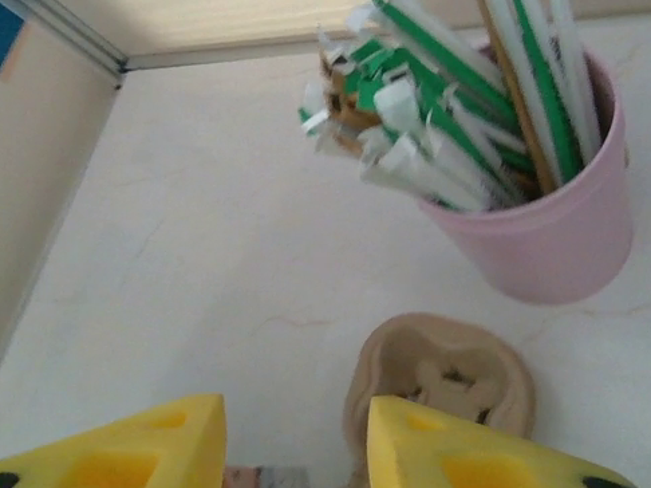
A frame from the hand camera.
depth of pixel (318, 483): 41 cm
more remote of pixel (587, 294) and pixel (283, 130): Pixel (283, 130)
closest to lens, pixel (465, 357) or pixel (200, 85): Pixel (465, 357)
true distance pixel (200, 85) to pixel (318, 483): 49 cm
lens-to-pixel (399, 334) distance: 35 cm
